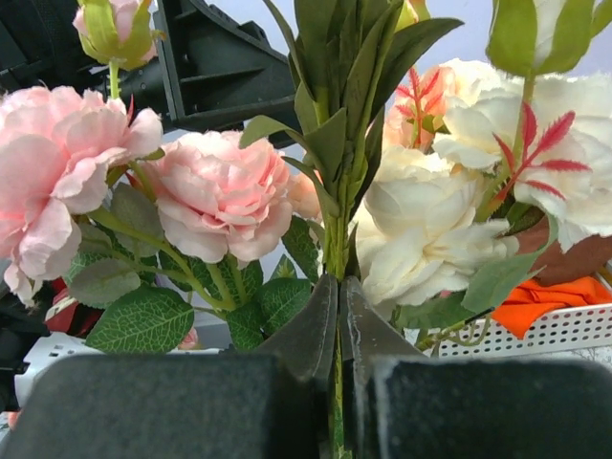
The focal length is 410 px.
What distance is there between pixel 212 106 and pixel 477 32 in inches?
18.22

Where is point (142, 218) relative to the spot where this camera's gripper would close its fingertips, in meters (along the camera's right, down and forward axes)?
(-0.078, -0.024, 0.024)

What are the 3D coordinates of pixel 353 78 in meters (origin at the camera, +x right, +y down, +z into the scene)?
(0.013, -0.042, 0.114)

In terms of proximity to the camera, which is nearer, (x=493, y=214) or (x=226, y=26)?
(x=493, y=214)

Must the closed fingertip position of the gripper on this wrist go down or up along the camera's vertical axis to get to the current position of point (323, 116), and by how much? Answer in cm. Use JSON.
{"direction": "up", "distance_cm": 5.3}

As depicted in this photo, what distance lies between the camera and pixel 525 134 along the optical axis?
0.123 m

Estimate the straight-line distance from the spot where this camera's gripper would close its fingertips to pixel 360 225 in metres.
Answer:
0.024

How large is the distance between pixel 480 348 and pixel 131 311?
1.654ft

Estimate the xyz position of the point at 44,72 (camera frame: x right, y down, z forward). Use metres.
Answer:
(-0.179, -0.108, 0.300)

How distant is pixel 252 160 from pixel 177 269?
0.061m

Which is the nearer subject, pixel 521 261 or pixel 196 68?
pixel 521 261

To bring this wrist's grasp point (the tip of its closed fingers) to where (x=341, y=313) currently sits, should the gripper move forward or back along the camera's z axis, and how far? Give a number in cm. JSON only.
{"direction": "back", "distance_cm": 4.4}

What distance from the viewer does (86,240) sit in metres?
0.174

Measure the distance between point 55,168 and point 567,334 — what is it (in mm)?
607

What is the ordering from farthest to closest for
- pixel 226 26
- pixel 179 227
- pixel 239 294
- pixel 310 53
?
1. pixel 226 26
2. pixel 239 294
3. pixel 179 227
4. pixel 310 53

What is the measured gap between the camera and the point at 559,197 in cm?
12.4

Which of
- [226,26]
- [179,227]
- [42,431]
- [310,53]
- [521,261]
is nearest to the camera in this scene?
[42,431]

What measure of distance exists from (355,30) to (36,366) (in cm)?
46.5

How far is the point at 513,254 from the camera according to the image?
0.449 ft

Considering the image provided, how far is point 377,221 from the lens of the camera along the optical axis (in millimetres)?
150

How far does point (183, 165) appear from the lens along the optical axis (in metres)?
0.170

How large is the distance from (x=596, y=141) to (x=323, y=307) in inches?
3.70

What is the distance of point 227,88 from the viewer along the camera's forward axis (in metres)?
0.246

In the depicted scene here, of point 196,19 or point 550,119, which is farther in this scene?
point 196,19

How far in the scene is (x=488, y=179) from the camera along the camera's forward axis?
13.8 centimetres

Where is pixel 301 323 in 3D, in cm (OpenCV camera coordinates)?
(-0.1, 2.2, 9.7)

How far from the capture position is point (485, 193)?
0.139 metres
